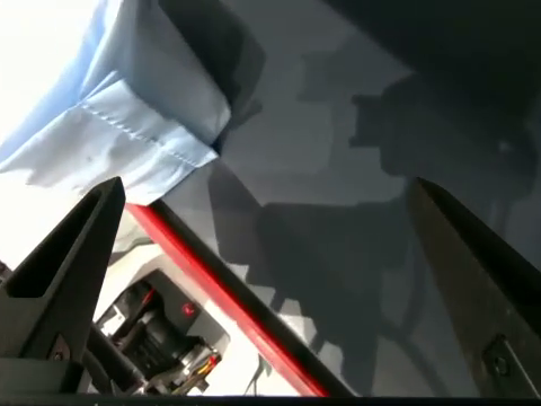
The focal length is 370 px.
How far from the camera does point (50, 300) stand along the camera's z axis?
2.89 inches

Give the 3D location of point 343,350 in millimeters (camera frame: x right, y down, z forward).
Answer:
(32, 67, 174)

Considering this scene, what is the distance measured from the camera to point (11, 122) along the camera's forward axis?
0.09m

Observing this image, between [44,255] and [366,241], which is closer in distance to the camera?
[44,255]

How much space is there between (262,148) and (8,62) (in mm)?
113

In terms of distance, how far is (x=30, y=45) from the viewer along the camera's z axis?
0.313 ft

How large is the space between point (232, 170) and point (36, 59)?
0.343 feet

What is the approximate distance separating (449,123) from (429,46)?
0.04 metres

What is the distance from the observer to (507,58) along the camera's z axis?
0.569ft

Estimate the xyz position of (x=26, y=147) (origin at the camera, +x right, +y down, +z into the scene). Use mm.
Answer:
(-63, -15, 91)

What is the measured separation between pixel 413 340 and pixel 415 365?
0.01m

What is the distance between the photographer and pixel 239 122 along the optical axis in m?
0.19

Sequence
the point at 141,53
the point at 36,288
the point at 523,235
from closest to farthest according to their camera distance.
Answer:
the point at 36,288 → the point at 141,53 → the point at 523,235

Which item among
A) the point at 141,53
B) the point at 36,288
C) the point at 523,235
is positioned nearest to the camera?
the point at 36,288

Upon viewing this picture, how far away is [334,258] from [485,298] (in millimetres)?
90

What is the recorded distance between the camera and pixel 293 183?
18.2 cm

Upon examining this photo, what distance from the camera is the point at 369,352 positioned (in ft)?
0.56

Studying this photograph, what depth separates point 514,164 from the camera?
171 mm

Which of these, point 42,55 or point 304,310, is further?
point 304,310

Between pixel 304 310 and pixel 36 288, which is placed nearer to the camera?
pixel 36 288

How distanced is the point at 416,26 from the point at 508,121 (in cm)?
5.9

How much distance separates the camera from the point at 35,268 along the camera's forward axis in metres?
0.08

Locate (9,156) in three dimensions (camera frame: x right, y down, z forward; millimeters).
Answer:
(-69, -12, 92)
